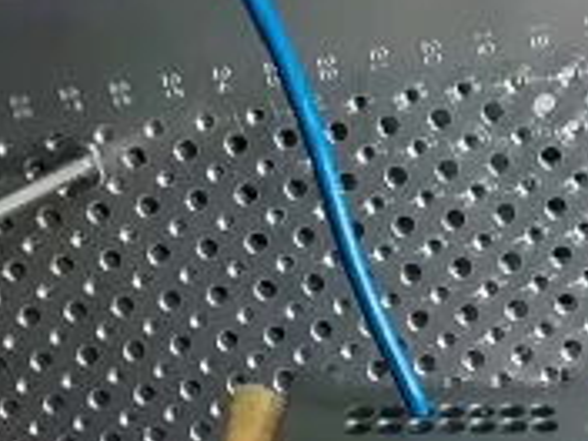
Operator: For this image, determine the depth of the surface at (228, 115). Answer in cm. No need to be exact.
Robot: 39 centimeters from the camera.
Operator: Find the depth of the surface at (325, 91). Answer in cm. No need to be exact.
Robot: Roughly 38 centimeters.
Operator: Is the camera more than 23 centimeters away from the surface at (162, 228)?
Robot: Yes
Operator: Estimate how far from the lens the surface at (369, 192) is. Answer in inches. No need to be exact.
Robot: Approximately 15 inches.
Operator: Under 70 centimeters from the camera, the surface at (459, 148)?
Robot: Yes
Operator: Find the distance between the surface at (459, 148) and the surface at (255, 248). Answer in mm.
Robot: Approximately 92 millimeters.
